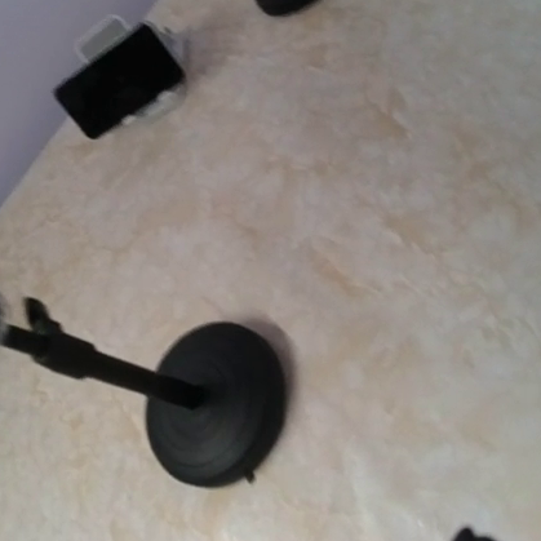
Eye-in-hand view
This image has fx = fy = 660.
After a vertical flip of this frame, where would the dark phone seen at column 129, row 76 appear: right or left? left
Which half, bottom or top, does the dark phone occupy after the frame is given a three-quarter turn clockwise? bottom
